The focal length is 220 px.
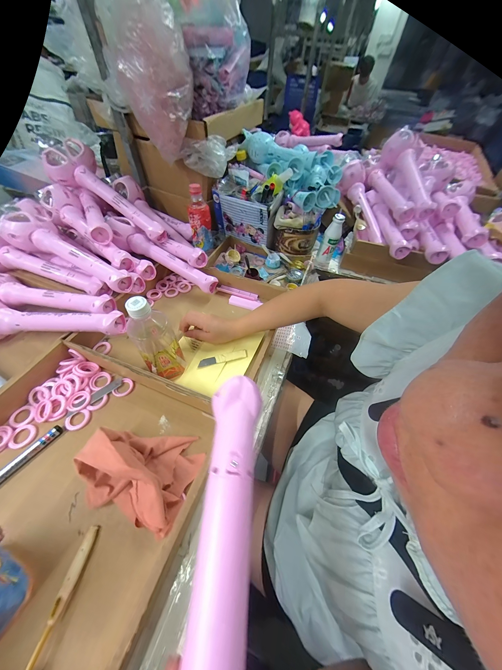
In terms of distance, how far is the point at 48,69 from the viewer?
110.0 centimetres

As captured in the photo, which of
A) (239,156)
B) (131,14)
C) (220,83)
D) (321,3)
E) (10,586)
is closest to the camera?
(10,586)

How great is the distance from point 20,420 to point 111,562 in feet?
0.91

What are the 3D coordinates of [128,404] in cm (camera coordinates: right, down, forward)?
(-23.0, 12.9, 40.7)

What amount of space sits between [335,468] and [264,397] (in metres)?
0.17

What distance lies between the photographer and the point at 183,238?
25.59 inches

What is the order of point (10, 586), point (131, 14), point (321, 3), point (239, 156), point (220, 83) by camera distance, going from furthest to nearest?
point (321, 3)
point (239, 156)
point (220, 83)
point (131, 14)
point (10, 586)

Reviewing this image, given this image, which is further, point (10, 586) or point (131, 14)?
point (131, 14)

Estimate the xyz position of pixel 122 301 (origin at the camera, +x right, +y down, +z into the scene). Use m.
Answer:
(-0.312, -0.082, 0.528)

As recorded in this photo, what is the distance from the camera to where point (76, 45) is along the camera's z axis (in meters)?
0.49

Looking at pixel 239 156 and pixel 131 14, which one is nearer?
pixel 131 14

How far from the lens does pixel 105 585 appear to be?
0.873 ft

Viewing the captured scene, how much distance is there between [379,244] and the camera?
24.97 inches

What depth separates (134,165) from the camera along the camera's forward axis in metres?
0.62

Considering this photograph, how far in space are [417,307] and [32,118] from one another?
1986 millimetres

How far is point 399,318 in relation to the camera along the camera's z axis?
8.85 inches

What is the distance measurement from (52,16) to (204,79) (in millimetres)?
336

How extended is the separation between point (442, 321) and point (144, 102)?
658mm

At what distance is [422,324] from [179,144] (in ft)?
2.10

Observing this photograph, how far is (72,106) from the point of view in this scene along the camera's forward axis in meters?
1.22

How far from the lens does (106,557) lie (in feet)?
0.92

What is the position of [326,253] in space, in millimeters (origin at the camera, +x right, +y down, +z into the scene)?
(243, -263, 701)

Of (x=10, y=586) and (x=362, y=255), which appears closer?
(x=10, y=586)
